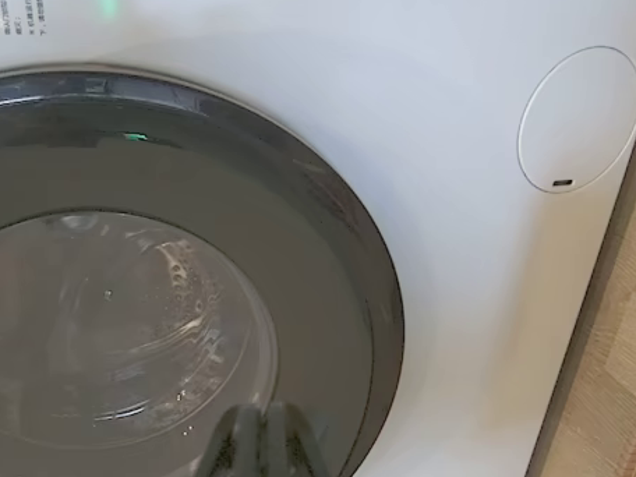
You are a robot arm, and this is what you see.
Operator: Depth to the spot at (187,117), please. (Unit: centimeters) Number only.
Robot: 43.1
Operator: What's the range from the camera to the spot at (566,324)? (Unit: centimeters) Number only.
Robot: 67.4
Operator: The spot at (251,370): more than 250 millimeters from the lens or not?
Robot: yes
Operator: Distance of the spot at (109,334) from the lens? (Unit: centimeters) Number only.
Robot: 54.1
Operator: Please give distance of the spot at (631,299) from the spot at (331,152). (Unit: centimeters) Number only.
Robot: 32.9
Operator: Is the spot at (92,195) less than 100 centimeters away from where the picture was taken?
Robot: yes
